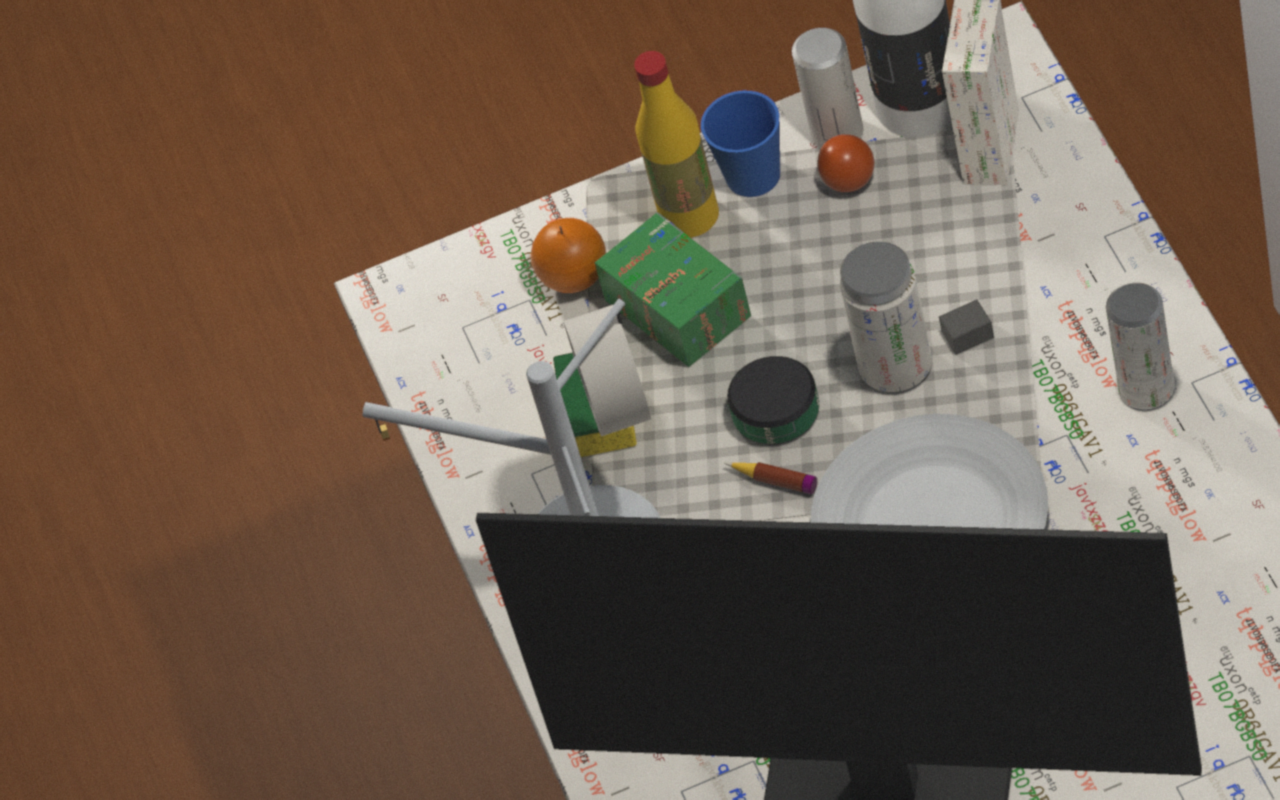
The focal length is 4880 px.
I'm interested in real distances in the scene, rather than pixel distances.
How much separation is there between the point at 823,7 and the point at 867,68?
1.060m

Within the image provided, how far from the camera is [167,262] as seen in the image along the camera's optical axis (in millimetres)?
5780

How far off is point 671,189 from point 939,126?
0.934 ft

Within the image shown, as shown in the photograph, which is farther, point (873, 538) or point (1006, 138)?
point (1006, 138)

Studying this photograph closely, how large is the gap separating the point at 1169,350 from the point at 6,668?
1.553 m

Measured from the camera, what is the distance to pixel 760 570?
4080 mm

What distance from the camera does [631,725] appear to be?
431.3cm

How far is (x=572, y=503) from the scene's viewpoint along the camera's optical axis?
4512mm

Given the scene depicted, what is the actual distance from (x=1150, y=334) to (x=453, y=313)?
0.722 m

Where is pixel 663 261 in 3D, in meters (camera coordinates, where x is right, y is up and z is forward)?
(0.023, 0.134, 4.707)

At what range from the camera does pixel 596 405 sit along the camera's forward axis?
14.500 feet

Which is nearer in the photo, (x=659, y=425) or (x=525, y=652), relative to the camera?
(x=525, y=652)

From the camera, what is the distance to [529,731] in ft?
17.358

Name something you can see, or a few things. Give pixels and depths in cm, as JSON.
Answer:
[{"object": "marker", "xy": [777, 476], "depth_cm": 458.7}, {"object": "jar", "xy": [885, 316], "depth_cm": 454.4}]

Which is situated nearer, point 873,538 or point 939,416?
point 873,538

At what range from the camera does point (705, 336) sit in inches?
184.75

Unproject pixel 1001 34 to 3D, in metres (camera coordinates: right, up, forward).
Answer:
(0.349, 0.353, 4.710)

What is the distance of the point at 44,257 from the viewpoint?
19.089ft
